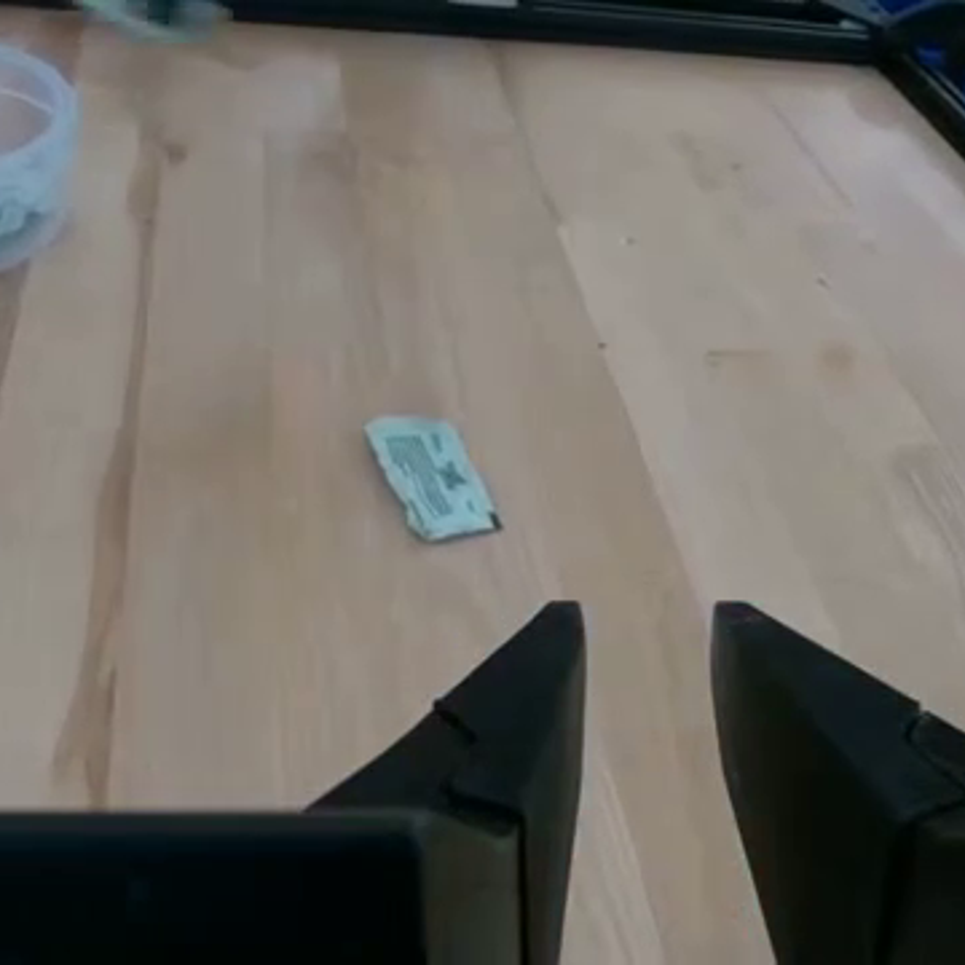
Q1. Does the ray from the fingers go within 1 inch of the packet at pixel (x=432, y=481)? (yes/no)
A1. no

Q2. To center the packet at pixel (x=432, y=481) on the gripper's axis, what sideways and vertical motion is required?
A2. left: 5.6 centimetres; down: 5.4 centimetres

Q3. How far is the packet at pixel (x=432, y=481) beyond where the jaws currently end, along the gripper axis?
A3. 20.1 centimetres

